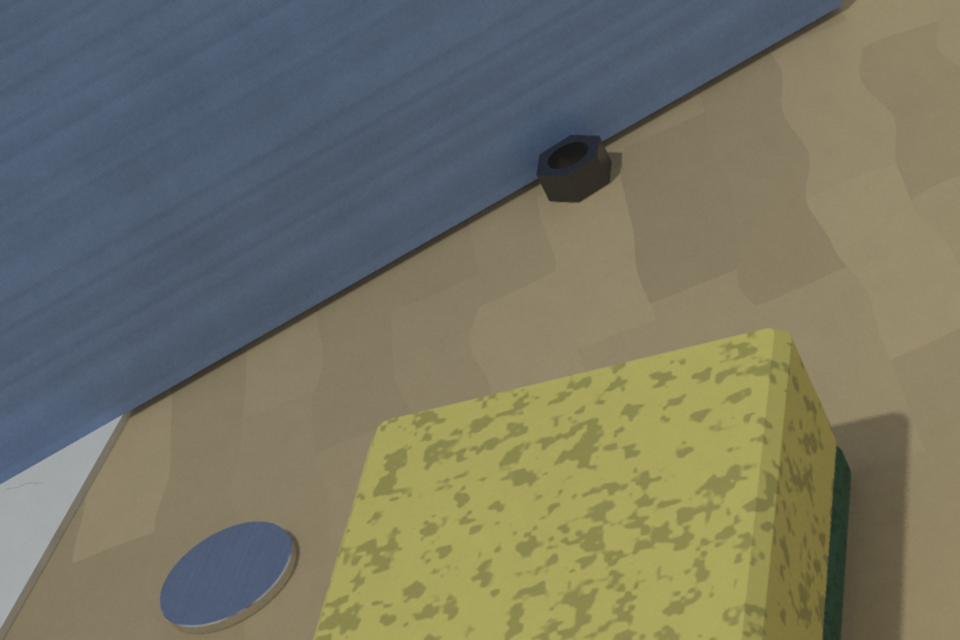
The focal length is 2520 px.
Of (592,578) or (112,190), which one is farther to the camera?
(112,190)

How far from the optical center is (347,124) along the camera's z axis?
0.483 meters

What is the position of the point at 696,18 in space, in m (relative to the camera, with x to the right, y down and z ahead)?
(0.043, -0.059, 0.496)

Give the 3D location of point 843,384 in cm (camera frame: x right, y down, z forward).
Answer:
(5.9, 1.0, 41.0)

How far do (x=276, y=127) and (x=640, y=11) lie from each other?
2.95 inches

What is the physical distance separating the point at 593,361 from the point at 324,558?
0.194 feet

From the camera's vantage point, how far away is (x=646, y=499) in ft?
1.171

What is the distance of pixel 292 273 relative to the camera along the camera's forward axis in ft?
1.619

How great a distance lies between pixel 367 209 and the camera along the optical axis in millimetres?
492

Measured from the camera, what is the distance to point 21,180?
468mm

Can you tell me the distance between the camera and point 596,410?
379mm

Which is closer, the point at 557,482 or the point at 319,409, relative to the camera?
the point at 557,482

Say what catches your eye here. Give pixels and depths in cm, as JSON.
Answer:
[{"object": "coin", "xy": [227, 577], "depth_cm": 43.6}]

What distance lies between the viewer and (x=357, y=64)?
0.479m

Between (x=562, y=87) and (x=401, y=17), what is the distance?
1.46 inches

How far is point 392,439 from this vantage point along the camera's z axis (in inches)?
15.57

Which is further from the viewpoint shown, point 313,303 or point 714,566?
point 313,303

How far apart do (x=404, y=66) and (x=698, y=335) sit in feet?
0.279
